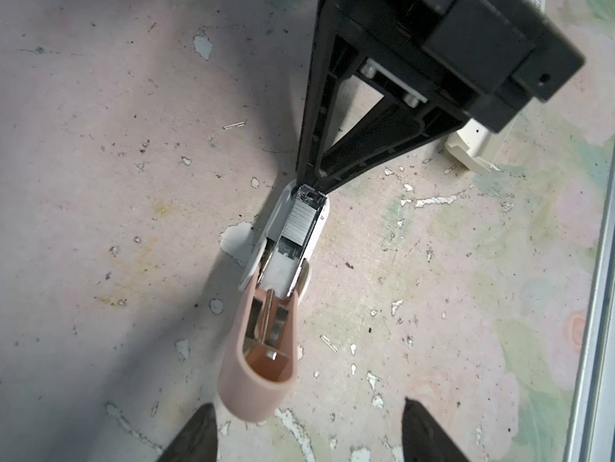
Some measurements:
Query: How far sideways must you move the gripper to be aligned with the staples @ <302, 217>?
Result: left 0.2 cm
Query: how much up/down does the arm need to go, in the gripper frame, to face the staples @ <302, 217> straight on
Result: up 2.0 cm
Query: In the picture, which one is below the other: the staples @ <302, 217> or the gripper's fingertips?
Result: the gripper's fingertips
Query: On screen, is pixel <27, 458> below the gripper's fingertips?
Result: yes
